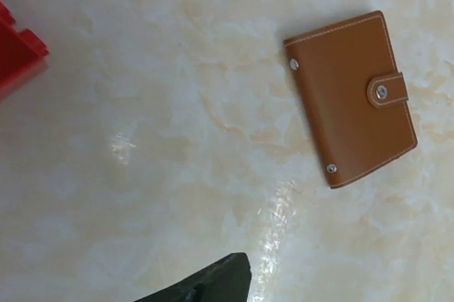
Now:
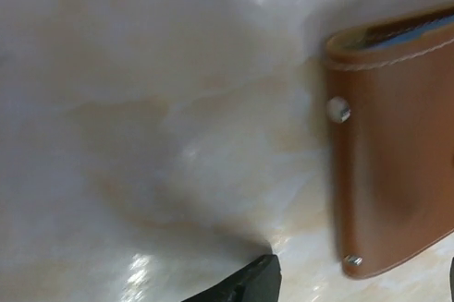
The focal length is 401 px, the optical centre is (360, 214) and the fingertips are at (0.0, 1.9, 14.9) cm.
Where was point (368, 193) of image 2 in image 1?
[324, 108]
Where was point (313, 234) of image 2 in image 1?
[306, 156]
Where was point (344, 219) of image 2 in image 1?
[317, 136]
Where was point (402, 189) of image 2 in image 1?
[342, 109]
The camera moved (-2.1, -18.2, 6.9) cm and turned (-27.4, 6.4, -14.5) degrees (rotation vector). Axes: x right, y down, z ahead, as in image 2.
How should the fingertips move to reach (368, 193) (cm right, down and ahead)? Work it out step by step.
In image 1: (324, 108)
Lens distortion: small
Corrected for the turn = (324, 108) rotated by (27.4, -6.4, 14.5) degrees = (326, -167)
Parallax in y = -167 - 193 = -360 px
Pixels from centre = -167 - 214 = -381 px
Depth = (focal length * move down - pixels from centre * move ahead) / parallax = (401 * (-18.2) - (-381) * 6.9) / (-360) = (-7298.2 - (-2628.9)) / (-360) = -4669.3 / (-360) = 13.0 cm
Right of the camera = (x - centre x) * depth / focal length = (368 - 360) * 13.0 / 401 = 0.3 cm
Down from the camera = (y - centre y) * depth / focal length = (193 - 214) * 13.0 / 401 = -0.7 cm
Offset = (right, down, depth) - fingertips = (0.3, -0.7, 13.0) - (0.0, 1.9, 14.9) = (0.3, -2.6, -1.9) cm
Between the fingers? no
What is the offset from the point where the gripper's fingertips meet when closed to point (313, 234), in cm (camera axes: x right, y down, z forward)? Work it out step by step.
In image 1: (306, 156)
Lens distortion: small
Corrected for the turn = (306, 156) rotated by (27.4, -6.4, 14.5) degrees = (290, -99)
Parallax in y = -99 - 234 = -333 px
Pixels from centre = -99 - 214 = -313 px
Depth = (focal length * move down - pixels from centre * move ahead) / parallax = (401 * (-18.2) - (-313) * 6.9) / (-333) = (-7298.2 - (-2159.7)) / (-333) = -5138.5 / (-333) = 15.4 cm
Right of the camera = (x - centre x) * depth / focal length = (313 - 360) * 15.4 / 401 = -1.8 cm
Down from the camera = (y - centre y) * depth / focal length = (234 - 214) * 15.4 / 401 = 0.8 cm
Offset = (right, down, depth) - fingertips = (-1.8, 0.8, 15.4) - (0.0, 1.9, 14.9) = (-1.8, -1.1, 0.5) cm
Between the fingers? maybe
